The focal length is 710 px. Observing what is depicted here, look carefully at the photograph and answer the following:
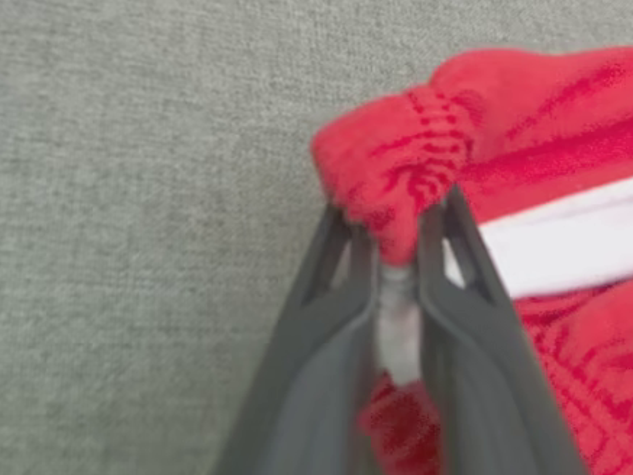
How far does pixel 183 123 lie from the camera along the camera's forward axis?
0.491 ft

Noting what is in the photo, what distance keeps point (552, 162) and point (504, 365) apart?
0.292 ft

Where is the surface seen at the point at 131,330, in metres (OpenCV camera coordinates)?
(-0.031, 0.015, 0.131)

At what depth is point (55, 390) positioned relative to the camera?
124 millimetres

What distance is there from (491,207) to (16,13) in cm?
10.5

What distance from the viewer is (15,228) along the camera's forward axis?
0.132 meters

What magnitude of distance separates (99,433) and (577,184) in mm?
103

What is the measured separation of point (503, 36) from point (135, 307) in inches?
4.77

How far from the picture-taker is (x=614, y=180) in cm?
15.1

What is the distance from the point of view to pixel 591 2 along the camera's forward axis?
0.209 m

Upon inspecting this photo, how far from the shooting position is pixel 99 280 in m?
0.133

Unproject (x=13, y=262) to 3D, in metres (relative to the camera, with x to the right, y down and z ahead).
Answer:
(-0.051, 0.004, 0.130)

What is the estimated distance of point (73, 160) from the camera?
0.140 metres

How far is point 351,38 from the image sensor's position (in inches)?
6.80

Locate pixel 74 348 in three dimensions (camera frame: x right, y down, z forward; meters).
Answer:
(-0.039, 0.018, 0.127)

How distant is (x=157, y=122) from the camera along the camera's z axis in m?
0.148
